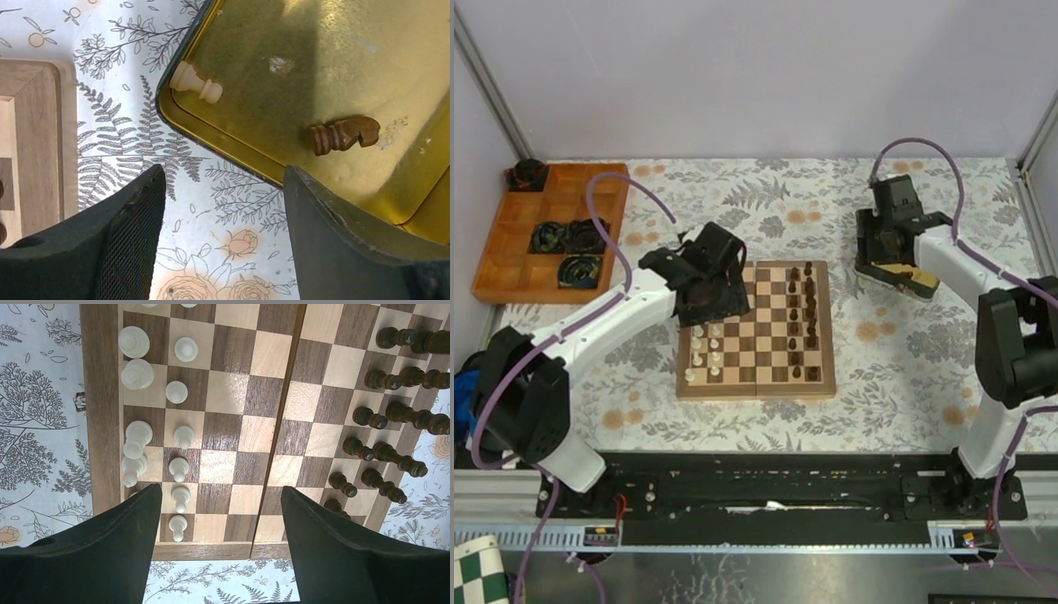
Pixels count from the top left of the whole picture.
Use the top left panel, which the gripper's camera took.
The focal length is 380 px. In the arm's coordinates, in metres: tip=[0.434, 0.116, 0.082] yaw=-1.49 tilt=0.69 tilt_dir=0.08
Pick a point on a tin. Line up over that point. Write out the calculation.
Tin: at (412, 9)
Going straight down, the gripper lands at: (225, 149)
Gap right in the image ≈ 0.105 m
Gap up in the image ≈ 0.071 m
Image right, in the arm's axes = (cos(yaw), sin(yaw)) = (cos(-1.49), sin(-1.49)) = (0.081, -0.997)
Image up, in the arm's axes = (-sin(yaw), cos(yaw)) = (0.997, 0.081)
Move = gap right × image right + gap up × image up = 0.105 × (0.081, -0.997) + 0.071 × (0.997, 0.081) = (0.079, -0.099) m
Goal = tip + move = (0.434, 0.116) + (0.079, -0.099) = (0.513, 0.017) m
Length of the move = √(0.079² + (-0.099)²) = 0.127 m
Lined up to begin with (within 0.02 m)? 0.127 ≥ 0.02, so no
